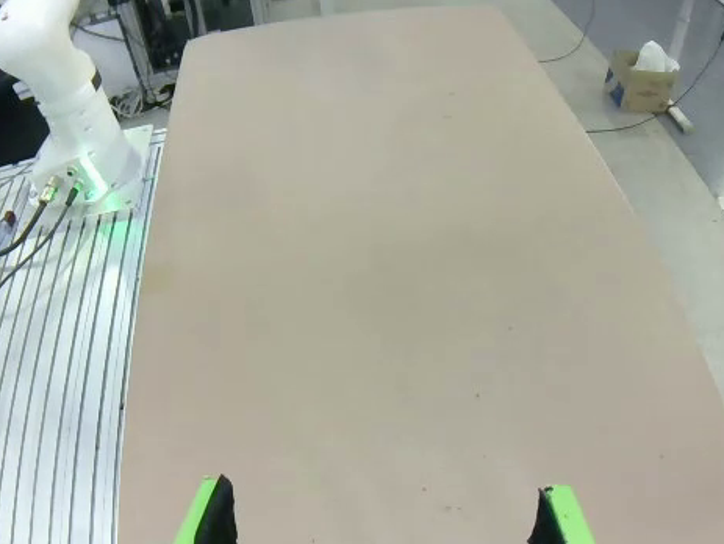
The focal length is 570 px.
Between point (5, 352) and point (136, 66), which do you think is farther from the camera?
point (136, 66)

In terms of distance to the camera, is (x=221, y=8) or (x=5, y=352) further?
(x=221, y=8)

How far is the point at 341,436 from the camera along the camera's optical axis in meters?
0.488

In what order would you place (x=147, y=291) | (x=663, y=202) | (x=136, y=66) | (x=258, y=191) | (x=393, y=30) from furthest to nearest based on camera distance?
(x=136, y=66)
(x=663, y=202)
(x=393, y=30)
(x=258, y=191)
(x=147, y=291)

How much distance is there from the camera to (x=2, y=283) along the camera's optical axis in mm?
806

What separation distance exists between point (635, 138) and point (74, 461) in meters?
2.321

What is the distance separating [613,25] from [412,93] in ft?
8.777

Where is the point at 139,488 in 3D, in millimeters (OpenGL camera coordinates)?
(-207, -200, -464)

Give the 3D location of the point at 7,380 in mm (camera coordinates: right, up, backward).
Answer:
(-526, -152, -699)

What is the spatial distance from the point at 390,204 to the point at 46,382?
0.538m

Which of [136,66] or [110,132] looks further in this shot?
[136,66]

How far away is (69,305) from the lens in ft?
2.556

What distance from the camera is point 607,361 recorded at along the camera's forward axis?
1.703ft

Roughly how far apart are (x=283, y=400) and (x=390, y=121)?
443mm

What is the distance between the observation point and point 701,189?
6.351 ft

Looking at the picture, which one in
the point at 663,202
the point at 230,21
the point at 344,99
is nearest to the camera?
the point at 344,99

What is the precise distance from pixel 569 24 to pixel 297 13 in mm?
1526

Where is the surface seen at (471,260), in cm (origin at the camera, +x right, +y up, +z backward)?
(12.1, 1.4, -61.0)

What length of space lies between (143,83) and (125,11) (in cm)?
40.1

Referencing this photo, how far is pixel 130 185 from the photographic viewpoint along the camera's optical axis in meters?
0.929

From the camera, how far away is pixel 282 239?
2.114ft

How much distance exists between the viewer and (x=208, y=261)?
63.1 cm

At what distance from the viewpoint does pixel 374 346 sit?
54.7 centimetres
